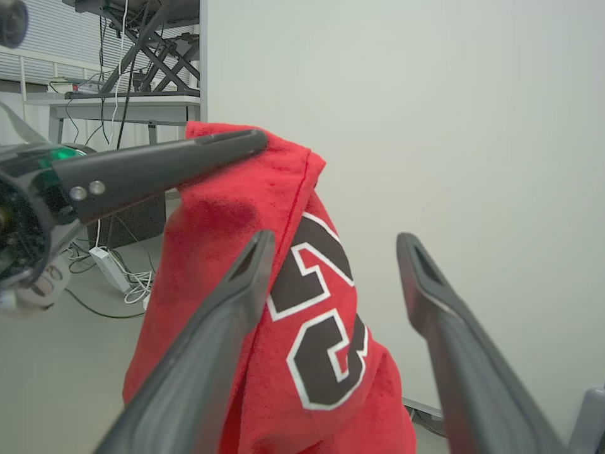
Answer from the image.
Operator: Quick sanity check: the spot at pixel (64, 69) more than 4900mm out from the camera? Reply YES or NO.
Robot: NO
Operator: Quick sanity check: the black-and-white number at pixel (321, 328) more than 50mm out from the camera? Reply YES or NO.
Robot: YES
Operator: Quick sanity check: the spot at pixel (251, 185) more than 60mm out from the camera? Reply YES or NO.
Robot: YES
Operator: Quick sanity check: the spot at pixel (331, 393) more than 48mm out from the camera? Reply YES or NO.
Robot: YES
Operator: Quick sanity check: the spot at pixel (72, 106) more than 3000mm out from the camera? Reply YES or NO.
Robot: NO
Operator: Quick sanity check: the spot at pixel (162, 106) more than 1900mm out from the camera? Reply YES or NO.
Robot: NO
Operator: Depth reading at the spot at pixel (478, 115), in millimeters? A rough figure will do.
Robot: It's about 530mm away.
